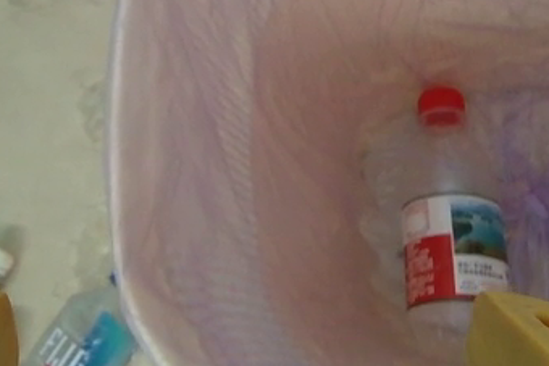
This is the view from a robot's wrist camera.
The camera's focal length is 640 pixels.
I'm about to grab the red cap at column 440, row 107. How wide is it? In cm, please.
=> ~3 cm.
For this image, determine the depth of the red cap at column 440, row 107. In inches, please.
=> ~17 in.
